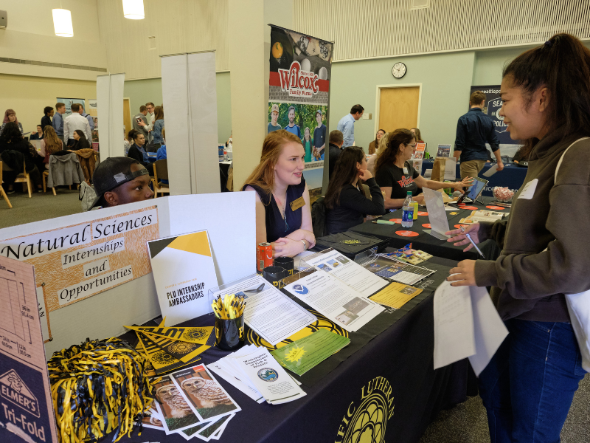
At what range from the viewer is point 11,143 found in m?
6.70

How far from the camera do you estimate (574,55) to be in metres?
0.90

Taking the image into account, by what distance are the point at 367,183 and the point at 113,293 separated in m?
2.20

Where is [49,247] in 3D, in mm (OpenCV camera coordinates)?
(-572, 61, 883)

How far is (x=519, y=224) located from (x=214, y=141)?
10.8ft

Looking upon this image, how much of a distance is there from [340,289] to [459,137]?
4.34 meters

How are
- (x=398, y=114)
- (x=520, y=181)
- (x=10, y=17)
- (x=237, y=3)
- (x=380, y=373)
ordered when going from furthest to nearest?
(x=10, y=17)
(x=398, y=114)
(x=520, y=181)
(x=237, y=3)
(x=380, y=373)

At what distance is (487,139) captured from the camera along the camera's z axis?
4824 millimetres

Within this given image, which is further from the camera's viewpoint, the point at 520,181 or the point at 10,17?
the point at 10,17

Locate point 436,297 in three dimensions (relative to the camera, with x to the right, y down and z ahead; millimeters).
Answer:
(426, 230, 1142)

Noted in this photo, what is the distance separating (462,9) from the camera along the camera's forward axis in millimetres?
6887

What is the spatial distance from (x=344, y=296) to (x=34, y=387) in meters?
0.90

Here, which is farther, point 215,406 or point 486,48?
point 486,48

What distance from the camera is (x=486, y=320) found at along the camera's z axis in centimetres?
99

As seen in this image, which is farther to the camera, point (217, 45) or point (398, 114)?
point (217, 45)

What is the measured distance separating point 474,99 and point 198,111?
350 centimetres

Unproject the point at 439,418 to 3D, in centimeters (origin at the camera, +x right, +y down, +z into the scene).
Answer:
(66, 90, 174)

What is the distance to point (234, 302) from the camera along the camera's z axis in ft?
3.31

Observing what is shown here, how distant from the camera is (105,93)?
5.05 m

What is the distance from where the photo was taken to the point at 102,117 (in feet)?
16.8

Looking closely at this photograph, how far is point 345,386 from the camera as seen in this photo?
960 millimetres

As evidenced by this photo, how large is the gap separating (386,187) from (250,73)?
1603mm

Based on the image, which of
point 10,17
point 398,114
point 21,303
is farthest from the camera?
point 10,17
